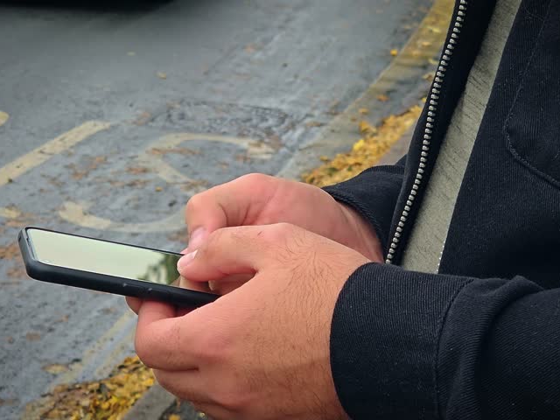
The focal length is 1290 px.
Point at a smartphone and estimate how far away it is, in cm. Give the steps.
Pixel: (105, 267)
Edge pixels: (19, 244), (217, 295)
Span in the image = √((217 − 19)² + (295 − 244)²) = 204 px
True span ≈ 12.7 cm
Depth = focal length × true span / span in the image = 1290 × 12.7 / 204 = 80.3 cm
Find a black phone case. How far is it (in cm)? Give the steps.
Pixel: (105, 279)
Edge pixels: (23, 256), (213, 300)
Span in the image = √((213 − 23)² + (300 − 256)²) = 195 px
True span ≈ 11.9 cm
Depth = focal length × true span / span in the image = 1290 × 11.9 / 195 = 78.7 cm
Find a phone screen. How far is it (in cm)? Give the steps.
Pixel: (104, 257)
Edge pixels: (31, 243), (179, 275)
Span in the image = √((179 − 31)² + (275 − 243)²) = 151 px
True span ≈ 9.7 cm
Depth = focal length × true span / span in the image = 1290 × 9.7 / 151 = 82.9 cm
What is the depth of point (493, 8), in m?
0.817
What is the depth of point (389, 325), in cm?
69.1
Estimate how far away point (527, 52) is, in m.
0.758
